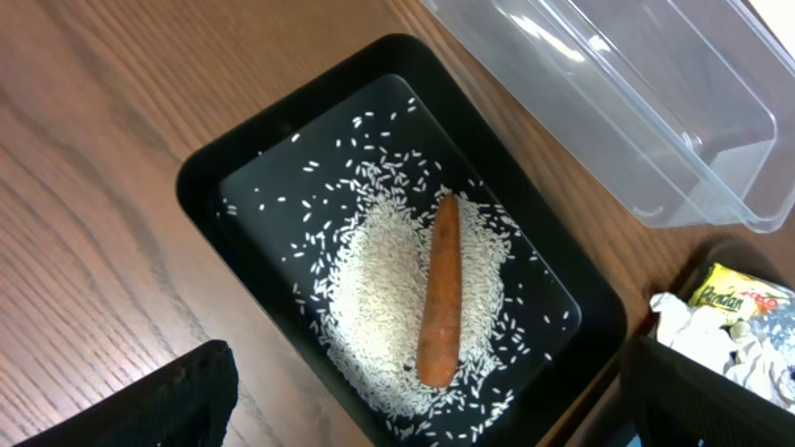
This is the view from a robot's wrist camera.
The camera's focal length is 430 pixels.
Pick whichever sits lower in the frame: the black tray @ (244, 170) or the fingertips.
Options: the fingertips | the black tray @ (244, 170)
the fingertips
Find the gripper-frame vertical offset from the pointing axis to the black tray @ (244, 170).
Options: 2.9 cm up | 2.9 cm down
2.9 cm down
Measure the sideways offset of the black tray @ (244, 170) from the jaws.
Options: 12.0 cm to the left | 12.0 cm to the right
12.0 cm to the left
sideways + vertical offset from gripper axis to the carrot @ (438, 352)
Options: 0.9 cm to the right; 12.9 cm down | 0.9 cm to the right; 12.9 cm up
0.9 cm to the right; 12.9 cm down
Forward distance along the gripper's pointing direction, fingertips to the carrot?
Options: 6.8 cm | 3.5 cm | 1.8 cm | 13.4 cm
13.4 cm
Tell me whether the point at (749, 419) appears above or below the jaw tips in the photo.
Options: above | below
below
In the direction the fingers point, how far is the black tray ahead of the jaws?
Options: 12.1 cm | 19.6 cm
19.6 cm
